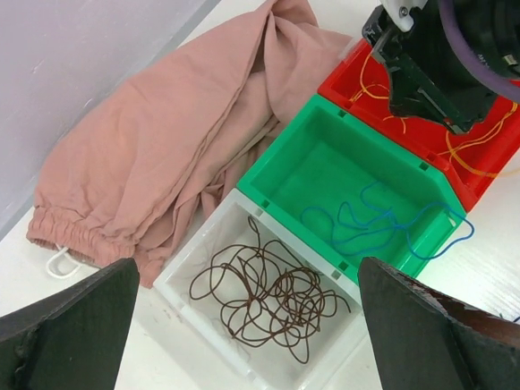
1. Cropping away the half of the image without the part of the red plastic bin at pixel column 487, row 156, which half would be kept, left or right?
right
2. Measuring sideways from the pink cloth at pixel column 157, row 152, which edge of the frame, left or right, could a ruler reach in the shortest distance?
left
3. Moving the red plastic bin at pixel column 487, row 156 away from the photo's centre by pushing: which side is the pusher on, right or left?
left
